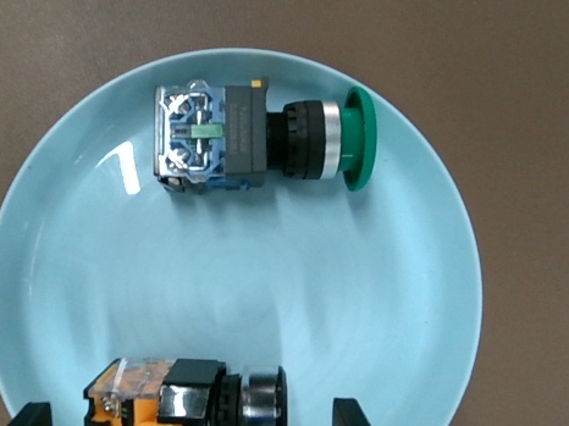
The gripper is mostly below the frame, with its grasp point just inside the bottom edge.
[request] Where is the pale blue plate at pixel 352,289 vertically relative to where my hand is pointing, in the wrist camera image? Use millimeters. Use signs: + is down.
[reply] -36
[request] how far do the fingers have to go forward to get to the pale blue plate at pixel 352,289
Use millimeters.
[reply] 32
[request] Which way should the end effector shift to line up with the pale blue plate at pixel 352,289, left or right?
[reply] right
